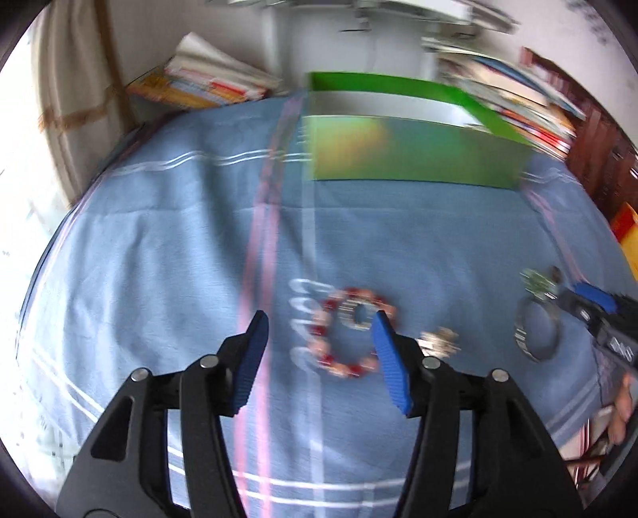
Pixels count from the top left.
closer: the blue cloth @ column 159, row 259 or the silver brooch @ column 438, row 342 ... the silver brooch
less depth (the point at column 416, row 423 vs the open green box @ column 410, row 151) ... the point at column 416, row 423
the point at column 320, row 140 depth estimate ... 205mm
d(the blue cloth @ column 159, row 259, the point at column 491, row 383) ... 242mm
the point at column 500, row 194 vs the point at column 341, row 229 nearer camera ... the point at column 341, row 229
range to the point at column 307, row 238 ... 200mm
